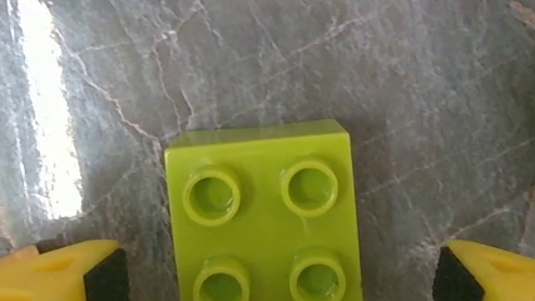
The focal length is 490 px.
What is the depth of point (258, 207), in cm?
8.2
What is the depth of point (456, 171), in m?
0.103
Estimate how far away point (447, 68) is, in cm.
10.2
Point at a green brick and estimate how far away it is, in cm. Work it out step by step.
Pixel: (262, 197)
Opposite edges: (177, 267), (358, 251)
Apparent size = sqrt((358 - 177)**2 + (267 - 251)**2) = 182 px
Actual size ~ 3.1 cm
Depth = focal length * actual size / apparent size = 490 * 3.1 / 182 = 8.3 cm
